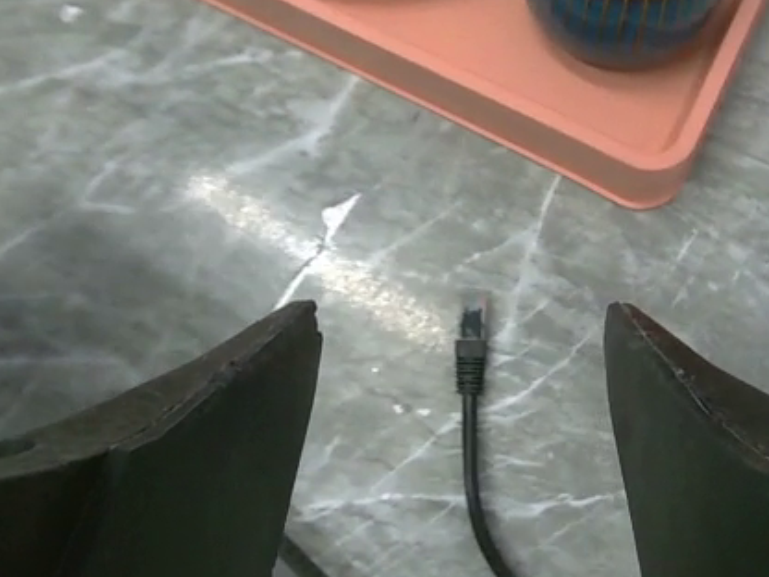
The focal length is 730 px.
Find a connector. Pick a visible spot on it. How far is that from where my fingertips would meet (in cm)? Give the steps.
Where the fingertips would meet: pixel (457, 321), depth ~ 14.9 cm
Connector: pixel (472, 350), depth ~ 30.5 cm
Forward = object depth - fingertip depth = 30.5 - 14.9 = 15.6 cm
Right of the fingertips ~ 0.1 cm
Down from the fingertips ~ 3.1 cm
Total distance = sqrt(forward**2 + right**2 + down**2) = sqrt(15.6**2 + 0.1**2 + 3.1**2) = 15.9 cm
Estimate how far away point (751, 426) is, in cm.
8.4
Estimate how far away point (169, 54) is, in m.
0.35
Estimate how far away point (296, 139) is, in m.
0.34
